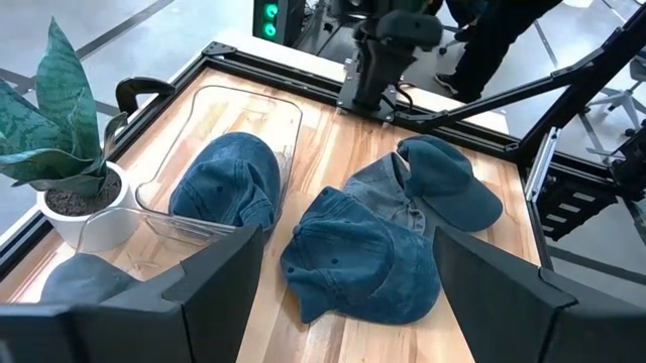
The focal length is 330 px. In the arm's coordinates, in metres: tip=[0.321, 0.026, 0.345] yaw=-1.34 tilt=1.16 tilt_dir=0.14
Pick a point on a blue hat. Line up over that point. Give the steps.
Blue hat: at (224, 187)
Where the gripper would land: below the picture
Error right in the picture ≈ -0.100 m
Error up in the picture ≈ 0.253 m
Picture right, in the arm's axes = (cos(yaw), sin(yaw)) = (cos(-1.34), sin(-1.34)) = (0.229, -0.973)
Picture up, in the arm's axes = (-sin(yaw), cos(yaw)) = (0.973, 0.229)
Move = error right · picture right + error up · picture up = -0.100 · (0.229, -0.973) + 0.253 · (0.973, 0.229) = (0.223, 0.155) m
Target = tip + move = (0.321, 0.026) + (0.223, 0.155) = (0.544, 0.181) m
Distance to move = √(0.223² + 0.155²) = 0.272 m
Already lined up (within 0.02 m)? 0.272 ≥ 0.02, so no
